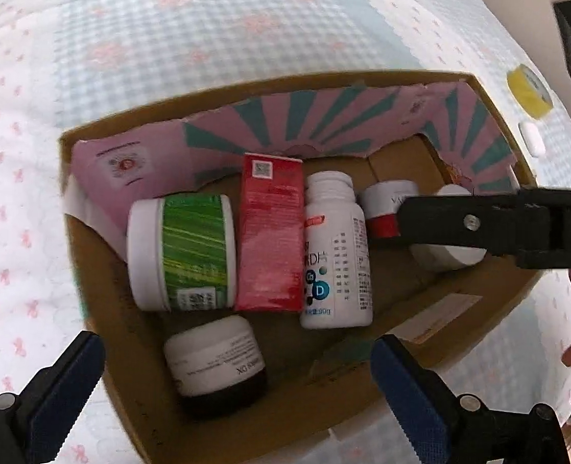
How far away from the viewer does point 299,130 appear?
207mm

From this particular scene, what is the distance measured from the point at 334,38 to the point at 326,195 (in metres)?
0.249

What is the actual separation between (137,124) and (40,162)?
15.3cm

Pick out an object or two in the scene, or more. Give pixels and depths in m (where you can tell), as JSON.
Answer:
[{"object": "cardboard box", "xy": [347, 413]}, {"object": "red carton", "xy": [272, 235], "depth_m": 0.188}]

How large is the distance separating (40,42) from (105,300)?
0.352 m

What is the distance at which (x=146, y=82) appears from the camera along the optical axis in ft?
0.843

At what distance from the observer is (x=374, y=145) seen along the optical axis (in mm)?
270

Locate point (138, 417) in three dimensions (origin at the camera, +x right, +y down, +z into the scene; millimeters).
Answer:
(-63, 83, 112)

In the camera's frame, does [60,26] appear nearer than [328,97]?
No

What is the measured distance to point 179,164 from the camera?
186mm

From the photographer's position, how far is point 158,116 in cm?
14.7

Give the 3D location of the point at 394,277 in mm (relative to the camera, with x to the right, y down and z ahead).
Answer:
(90, 36, 249)

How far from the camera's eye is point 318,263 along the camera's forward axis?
7.56 inches

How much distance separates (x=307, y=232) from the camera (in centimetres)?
19.9

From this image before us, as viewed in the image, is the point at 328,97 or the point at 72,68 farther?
the point at 72,68

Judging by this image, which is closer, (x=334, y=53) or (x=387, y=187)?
(x=387, y=187)

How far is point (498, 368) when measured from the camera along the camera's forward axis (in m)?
0.258

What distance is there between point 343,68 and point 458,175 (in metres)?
0.166
